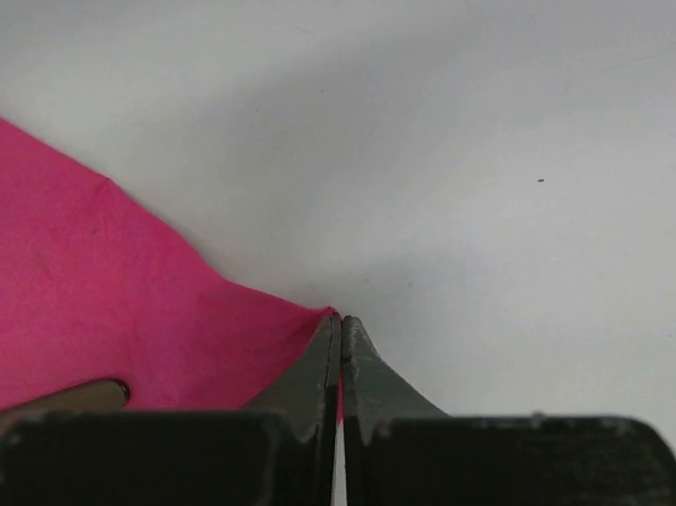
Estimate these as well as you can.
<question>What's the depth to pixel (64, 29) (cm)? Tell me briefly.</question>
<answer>Depth: 15.3 cm.</answer>
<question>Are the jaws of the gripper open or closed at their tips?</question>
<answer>Closed, or very nearly so</answer>
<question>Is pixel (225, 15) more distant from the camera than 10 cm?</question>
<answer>Yes.</answer>
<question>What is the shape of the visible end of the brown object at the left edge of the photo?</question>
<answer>It is a narrow, bar-like form with a rounded end.</answer>
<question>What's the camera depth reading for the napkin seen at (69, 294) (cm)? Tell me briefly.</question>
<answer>Approximately 16.2 cm.</answer>
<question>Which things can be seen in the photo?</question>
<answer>A pink cloth, a brown bar-like object, a pale surface and dark gripper jaws</answer>
